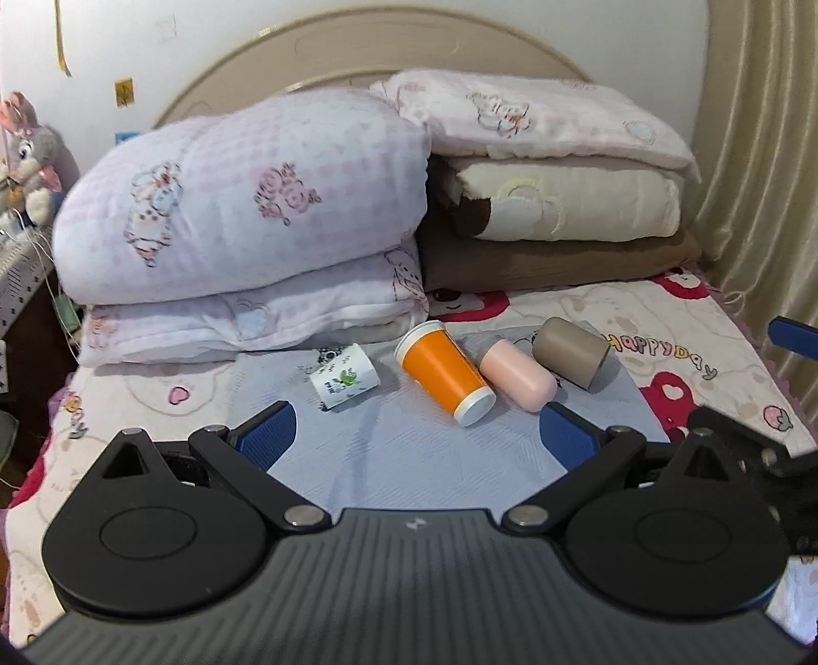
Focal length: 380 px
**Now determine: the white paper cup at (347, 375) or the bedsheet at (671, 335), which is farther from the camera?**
bedsheet

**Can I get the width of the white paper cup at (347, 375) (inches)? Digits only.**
2.3

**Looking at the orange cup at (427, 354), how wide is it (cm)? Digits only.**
7.1

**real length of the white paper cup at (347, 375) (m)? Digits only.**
0.085

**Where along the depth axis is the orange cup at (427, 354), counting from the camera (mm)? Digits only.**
518

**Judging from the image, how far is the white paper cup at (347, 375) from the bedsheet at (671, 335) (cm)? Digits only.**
62.7

